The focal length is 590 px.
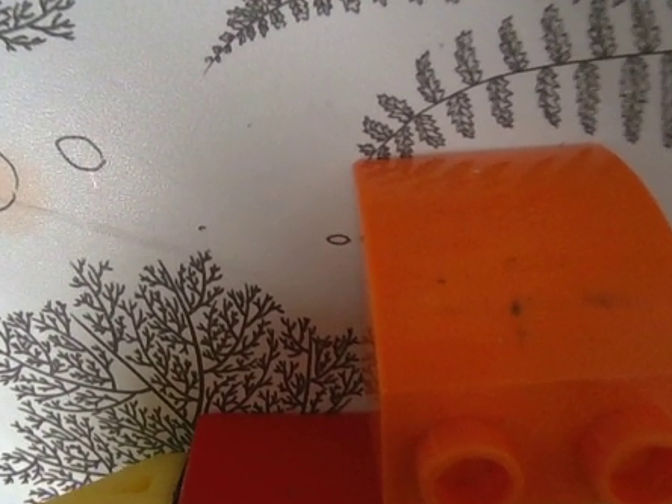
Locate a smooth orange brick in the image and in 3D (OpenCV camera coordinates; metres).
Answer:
[530,336], at (0.019, 0.008, 0.058)

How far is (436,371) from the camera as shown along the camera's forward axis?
2.23 inches

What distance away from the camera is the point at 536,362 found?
57 mm

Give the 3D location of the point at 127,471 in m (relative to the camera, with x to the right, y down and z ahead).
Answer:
(-0.029, 0.031, 0.080)

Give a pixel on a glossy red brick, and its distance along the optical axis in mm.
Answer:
(285, 480), 77 mm

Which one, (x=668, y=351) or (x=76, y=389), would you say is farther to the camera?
(x=76, y=389)

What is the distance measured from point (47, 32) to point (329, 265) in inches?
1.82

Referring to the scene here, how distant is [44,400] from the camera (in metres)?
0.088

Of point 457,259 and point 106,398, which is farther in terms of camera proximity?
point 106,398

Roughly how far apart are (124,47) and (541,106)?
52 millimetres

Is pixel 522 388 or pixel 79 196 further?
pixel 79 196

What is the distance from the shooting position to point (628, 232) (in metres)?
0.065

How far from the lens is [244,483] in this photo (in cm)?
7.7

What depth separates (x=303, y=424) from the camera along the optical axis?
0.288 feet

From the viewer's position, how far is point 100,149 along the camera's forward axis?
7.4 cm

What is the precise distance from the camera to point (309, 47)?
71mm

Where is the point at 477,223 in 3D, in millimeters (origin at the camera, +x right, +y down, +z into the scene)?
(15, -3, 67)

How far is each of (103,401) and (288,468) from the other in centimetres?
3.1

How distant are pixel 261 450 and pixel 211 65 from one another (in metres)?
0.052
